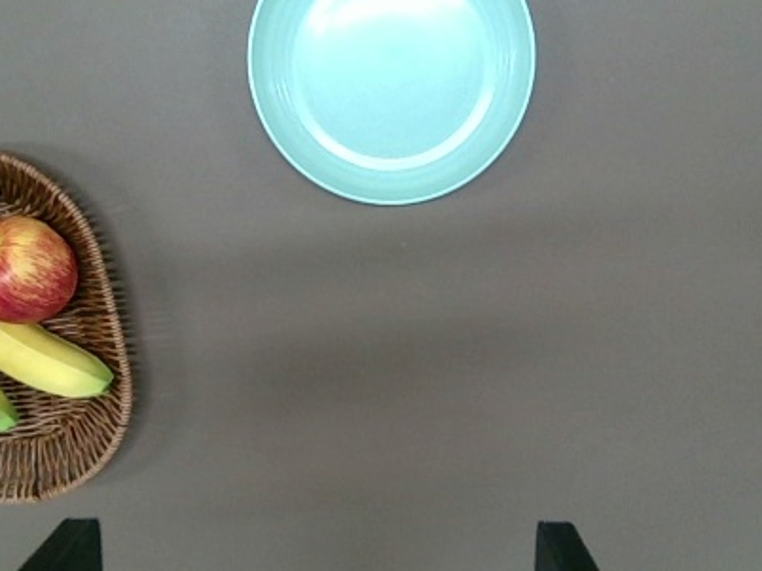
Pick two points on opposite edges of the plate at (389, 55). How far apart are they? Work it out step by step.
True size: about 19.8 cm
Edge pixels: (247, 57), (535, 57)
Apparent size = 535 - 247 = 288 px
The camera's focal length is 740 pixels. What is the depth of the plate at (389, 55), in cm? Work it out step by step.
Distance = focal length * true size / apparent size = 740 * 19.8 / 288 = 50.9 cm
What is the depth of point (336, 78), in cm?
52.4
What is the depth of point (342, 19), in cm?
51.6
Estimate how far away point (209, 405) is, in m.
0.585
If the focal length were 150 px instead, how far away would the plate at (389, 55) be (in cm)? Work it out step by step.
Distance = focal length * true size / apparent size = 150 * 19.8 / 288 = 10.3 cm
